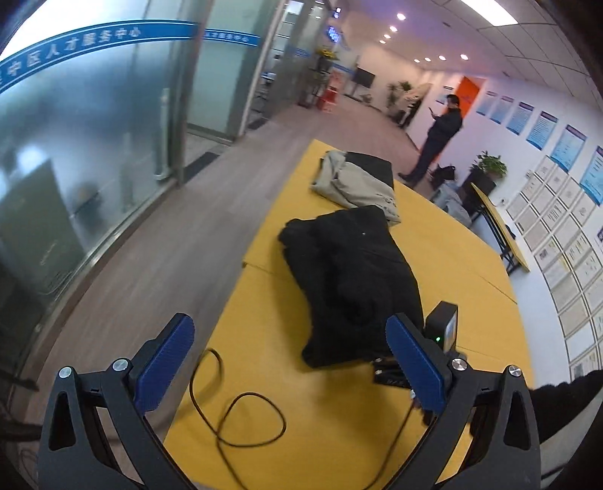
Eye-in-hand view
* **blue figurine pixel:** Not in the image
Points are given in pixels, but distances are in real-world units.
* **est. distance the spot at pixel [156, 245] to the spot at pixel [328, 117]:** 3925 mm
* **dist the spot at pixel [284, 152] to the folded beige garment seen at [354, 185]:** 1900 mm
